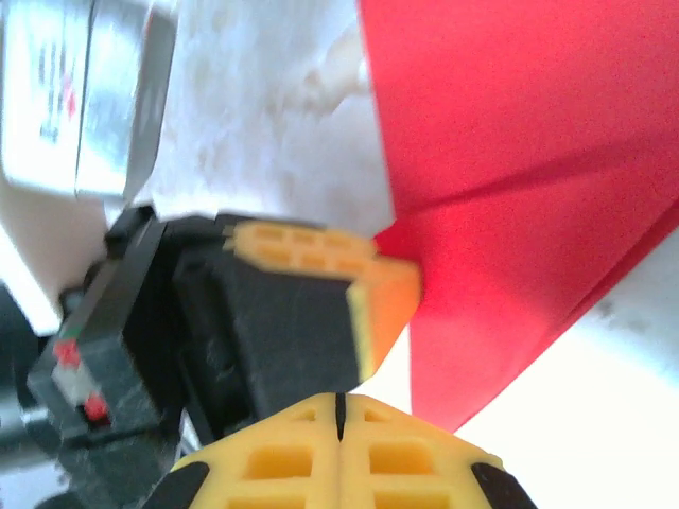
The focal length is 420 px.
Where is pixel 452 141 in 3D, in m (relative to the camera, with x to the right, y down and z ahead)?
(0.035, -0.037, 0.130)

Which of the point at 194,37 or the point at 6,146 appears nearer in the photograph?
the point at 6,146

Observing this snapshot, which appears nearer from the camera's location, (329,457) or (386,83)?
(329,457)

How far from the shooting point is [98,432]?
90mm

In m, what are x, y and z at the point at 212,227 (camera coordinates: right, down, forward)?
(-0.040, -0.010, 0.130)

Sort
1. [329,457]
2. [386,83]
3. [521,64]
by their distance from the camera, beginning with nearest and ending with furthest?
[329,457]
[521,64]
[386,83]

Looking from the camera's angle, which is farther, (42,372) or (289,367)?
(289,367)

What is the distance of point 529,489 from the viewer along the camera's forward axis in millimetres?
127

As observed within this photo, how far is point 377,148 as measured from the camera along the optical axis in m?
0.156

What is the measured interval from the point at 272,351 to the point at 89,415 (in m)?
0.045

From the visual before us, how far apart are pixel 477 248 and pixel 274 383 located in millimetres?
73

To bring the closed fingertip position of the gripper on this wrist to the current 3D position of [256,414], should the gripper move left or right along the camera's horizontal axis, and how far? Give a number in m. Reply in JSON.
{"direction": "left", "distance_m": 0.026}

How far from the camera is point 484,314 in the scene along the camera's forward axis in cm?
13.0

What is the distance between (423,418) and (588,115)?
4.49 inches

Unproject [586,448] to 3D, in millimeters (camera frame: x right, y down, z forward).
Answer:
(67, 51, 112)

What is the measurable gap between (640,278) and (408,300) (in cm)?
6.4

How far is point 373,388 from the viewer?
6.99 inches

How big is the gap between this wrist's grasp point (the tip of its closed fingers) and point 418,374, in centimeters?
6.9

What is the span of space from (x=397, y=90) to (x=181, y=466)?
0.423 feet

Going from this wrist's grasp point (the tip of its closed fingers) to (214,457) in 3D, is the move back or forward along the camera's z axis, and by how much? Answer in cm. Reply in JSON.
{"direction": "back", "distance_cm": 2.8}

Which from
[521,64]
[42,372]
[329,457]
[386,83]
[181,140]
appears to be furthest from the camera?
[181,140]

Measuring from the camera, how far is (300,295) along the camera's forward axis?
0.110m

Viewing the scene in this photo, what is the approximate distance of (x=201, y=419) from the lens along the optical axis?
0.121m

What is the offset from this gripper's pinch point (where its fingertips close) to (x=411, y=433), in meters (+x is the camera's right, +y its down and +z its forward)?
(0.012, -0.005, -0.021)

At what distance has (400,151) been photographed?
0.482ft

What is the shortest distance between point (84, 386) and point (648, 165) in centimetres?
13.1

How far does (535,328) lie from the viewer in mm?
118
